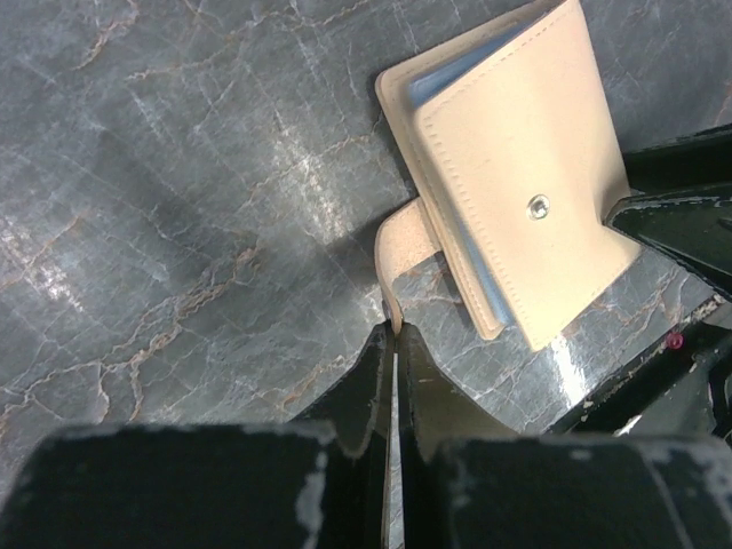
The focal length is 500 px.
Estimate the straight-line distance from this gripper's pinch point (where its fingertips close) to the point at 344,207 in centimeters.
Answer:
4.6

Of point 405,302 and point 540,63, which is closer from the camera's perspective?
point 540,63

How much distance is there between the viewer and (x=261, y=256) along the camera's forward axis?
0.156 metres

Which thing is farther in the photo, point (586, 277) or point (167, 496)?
point (586, 277)

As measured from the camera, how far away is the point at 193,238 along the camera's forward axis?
148 mm

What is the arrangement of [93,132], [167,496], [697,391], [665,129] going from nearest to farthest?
[167,496], [93,132], [665,129], [697,391]

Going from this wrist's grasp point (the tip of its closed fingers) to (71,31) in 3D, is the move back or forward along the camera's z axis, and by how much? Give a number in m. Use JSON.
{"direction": "back", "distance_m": 0.023}

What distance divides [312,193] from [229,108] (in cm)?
3.4

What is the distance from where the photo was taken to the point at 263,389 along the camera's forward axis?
16.7cm

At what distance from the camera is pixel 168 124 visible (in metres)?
0.138

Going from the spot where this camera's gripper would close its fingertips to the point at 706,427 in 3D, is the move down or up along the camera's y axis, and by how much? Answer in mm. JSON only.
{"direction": "down", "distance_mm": 71}

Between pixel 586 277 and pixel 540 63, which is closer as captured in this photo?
pixel 540 63

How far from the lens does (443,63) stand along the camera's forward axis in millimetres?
156

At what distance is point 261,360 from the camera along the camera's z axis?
0.164 metres

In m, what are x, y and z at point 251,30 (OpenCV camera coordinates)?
(-0.032, -0.068, 0.140)

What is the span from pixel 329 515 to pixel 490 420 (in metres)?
0.050

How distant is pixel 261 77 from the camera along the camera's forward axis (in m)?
0.144

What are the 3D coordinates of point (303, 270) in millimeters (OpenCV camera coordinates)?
(-20, -1, 162)

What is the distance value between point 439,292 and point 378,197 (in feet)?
0.144

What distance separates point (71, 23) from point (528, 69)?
125 millimetres

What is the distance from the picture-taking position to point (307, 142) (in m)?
0.153

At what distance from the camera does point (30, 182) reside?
0.131m

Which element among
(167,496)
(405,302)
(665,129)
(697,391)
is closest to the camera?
(167,496)

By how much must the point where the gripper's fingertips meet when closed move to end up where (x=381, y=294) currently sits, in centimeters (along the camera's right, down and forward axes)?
(-0.4, -1.2, 2.5)

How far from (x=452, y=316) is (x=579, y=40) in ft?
0.344

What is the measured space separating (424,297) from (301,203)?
0.189ft

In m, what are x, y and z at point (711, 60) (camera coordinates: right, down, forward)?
(0.154, -0.096, 0.207)
